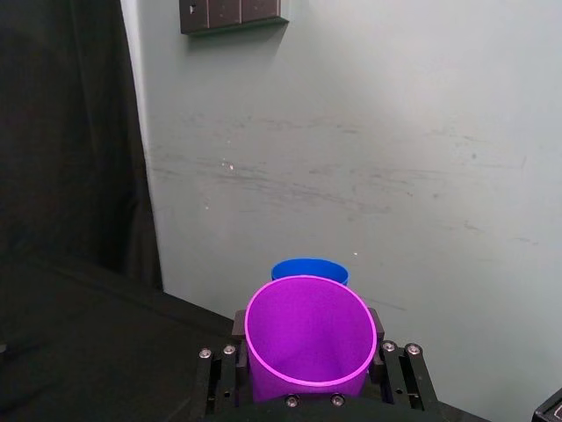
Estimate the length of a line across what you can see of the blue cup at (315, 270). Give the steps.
Actual size ≈ 6.3 cm
Edge pixels: (273, 267), (348, 273)
Size in pixels = √((348 − 273)² + (273 − 267)²) = 75 px
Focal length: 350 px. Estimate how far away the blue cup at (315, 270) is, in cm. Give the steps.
Depth = focal length × actual size ÷ size in pixels = 350 × 6.3 ÷ 75 = 29.4 cm
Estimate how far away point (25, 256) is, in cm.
73.3
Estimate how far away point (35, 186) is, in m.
0.76
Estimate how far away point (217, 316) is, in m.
0.54
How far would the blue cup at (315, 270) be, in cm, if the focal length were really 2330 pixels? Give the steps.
Depth = focal length × actual size ÷ size in pixels = 2330 × 6.3 ÷ 75 = 195.7 cm
